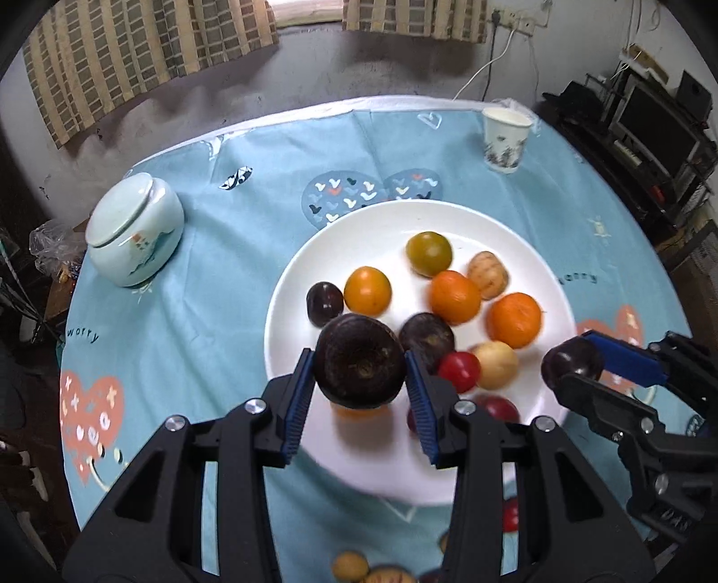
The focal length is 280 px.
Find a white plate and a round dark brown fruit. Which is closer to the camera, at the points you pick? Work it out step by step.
White plate: pixel (449, 215), depth: about 24.9 cm
Round dark brown fruit: pixel (359, 377), depth: about 10.6 cm
Comparison: 10.6 < 24.9
Answer: round dark brown fruit
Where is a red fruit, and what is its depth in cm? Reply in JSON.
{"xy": [459, 370], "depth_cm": 15.8}
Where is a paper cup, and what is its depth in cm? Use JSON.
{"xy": [505, 139], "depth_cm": 28.4}
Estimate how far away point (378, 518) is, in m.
0.144
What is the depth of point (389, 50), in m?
0.656
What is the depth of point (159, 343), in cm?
20.9
